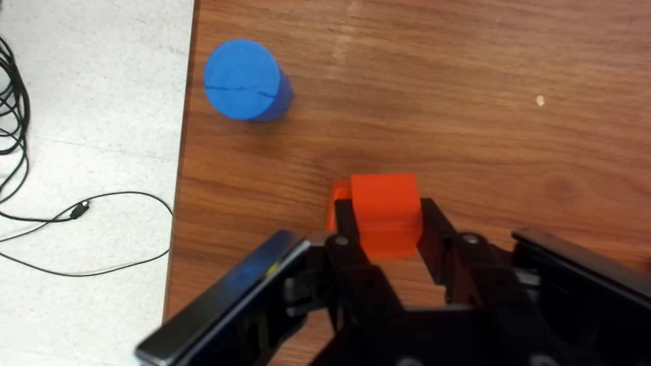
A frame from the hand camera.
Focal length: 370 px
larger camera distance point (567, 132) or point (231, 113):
Point (567, 132).
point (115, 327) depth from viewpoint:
41.7 inches.
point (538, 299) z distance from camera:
4.7 inches.
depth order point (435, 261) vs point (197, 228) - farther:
Point (197, 228).
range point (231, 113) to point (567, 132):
7.3 inches.
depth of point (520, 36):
8.0 inches.
